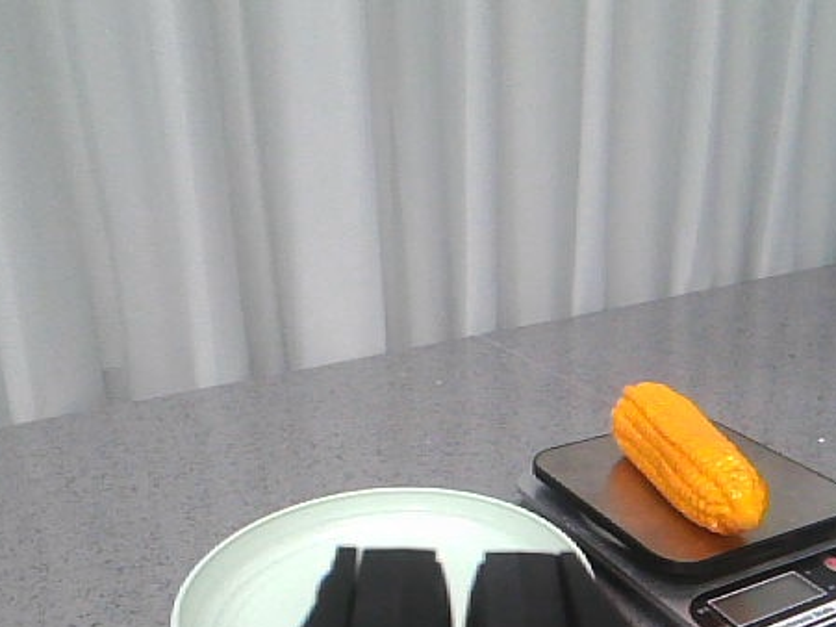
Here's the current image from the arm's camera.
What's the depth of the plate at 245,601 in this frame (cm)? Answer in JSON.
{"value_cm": 45.7}
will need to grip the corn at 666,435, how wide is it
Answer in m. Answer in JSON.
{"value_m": 0.044}
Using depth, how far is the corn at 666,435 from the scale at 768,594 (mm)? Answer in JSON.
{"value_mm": 95}
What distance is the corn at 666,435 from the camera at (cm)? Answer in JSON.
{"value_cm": 47.5}
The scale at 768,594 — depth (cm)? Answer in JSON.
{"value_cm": 42.8}
